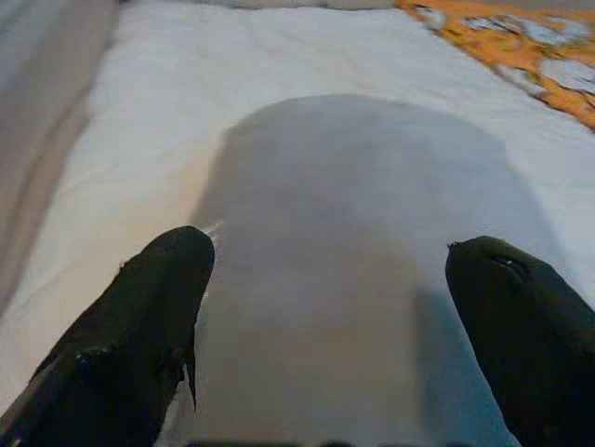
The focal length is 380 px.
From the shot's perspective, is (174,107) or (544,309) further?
(174,107)

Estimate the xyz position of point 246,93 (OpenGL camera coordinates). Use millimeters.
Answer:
(-79, 196, -570)

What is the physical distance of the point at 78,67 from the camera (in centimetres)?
49.0

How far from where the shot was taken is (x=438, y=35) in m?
0.866

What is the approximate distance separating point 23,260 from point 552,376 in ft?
1.136

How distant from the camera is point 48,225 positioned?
33.3 cm

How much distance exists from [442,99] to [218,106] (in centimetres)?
37.2

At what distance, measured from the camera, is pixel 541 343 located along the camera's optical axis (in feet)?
0.218

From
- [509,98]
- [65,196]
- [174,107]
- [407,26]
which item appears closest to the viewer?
[65,196]

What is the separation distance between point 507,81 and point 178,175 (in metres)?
0.645

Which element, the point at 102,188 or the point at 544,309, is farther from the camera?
the point at 102,188

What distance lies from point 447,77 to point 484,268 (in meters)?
0.723

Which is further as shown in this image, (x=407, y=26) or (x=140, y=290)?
(x=407, y=26)

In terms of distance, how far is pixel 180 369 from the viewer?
0.256 feet

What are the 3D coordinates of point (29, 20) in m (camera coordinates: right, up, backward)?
(-0.291, 0.221, -0.413)

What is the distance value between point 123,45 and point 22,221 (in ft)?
1.482

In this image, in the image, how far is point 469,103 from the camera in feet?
2.094

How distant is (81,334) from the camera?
0.061 meters

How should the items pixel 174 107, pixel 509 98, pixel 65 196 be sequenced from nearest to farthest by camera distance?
pixel 65 196 < pixel 174 107 < pixel 509 98

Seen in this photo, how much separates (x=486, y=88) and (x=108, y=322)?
773 millimetres

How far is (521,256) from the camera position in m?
0.081

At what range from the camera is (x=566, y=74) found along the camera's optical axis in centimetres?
75.3

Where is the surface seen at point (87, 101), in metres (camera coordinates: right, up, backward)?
(-0.266, 0.156, -0.480)
